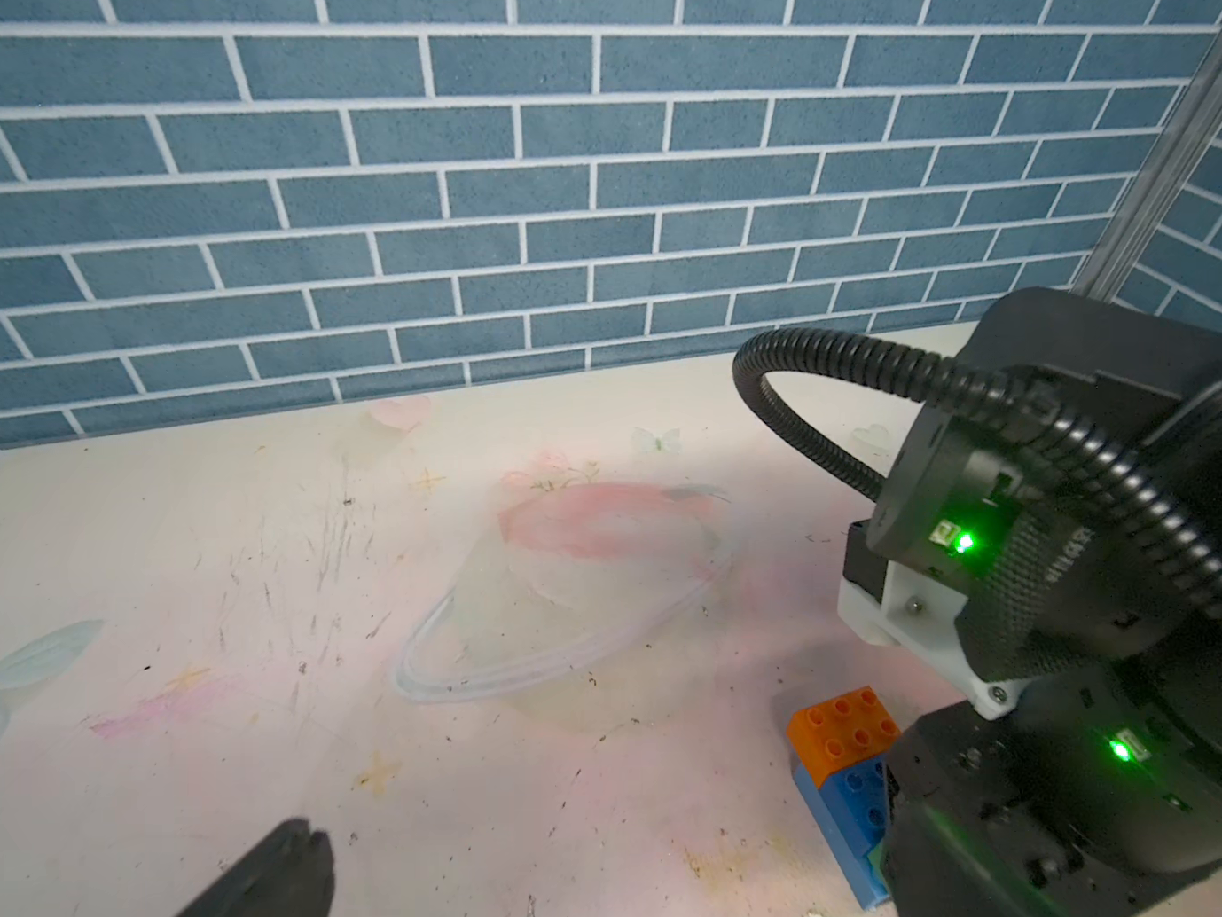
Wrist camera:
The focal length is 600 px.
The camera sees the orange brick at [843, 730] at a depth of 11.8 in.
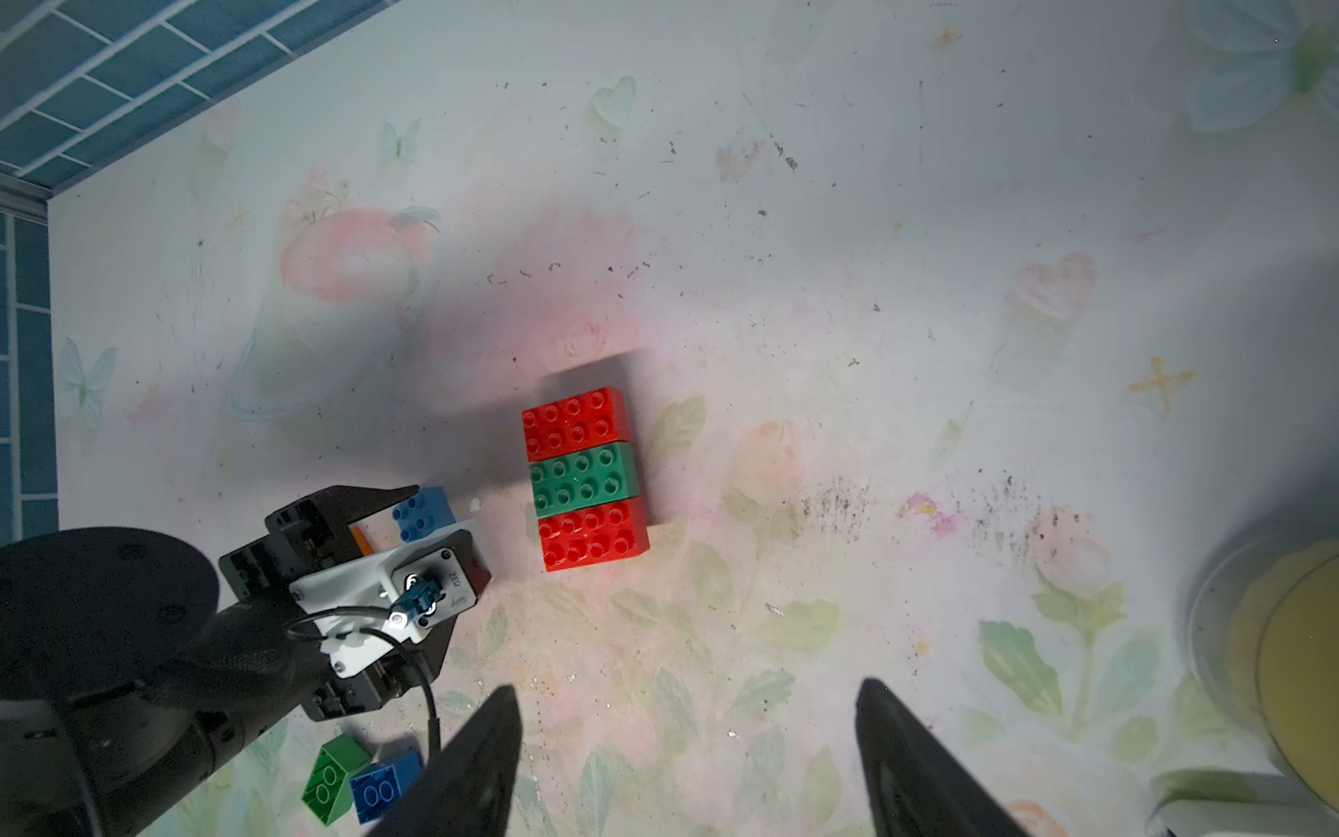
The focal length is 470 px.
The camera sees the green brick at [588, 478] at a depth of 11.3 in.
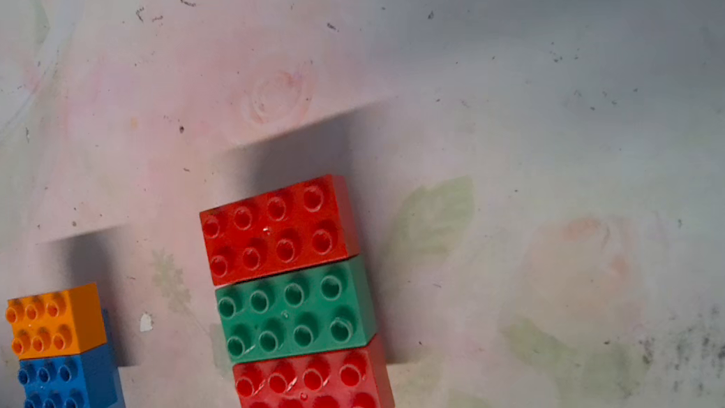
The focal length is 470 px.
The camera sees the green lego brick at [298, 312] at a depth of 7.7 in.
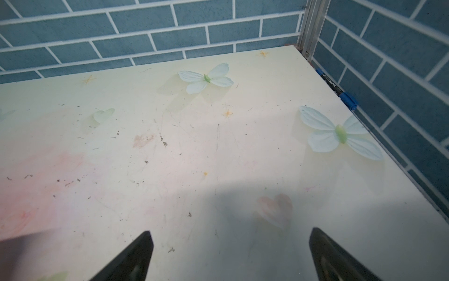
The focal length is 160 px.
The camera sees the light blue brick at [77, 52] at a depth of 13.8 in.
